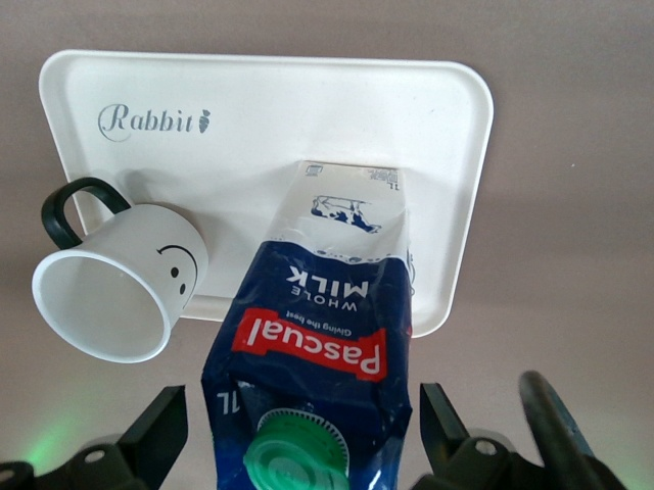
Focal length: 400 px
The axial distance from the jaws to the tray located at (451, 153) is 120mm.
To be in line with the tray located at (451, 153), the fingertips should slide 96mm right.
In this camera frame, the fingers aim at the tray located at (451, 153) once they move up.
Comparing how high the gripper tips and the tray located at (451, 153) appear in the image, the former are lower.
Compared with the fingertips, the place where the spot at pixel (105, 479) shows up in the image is lower.
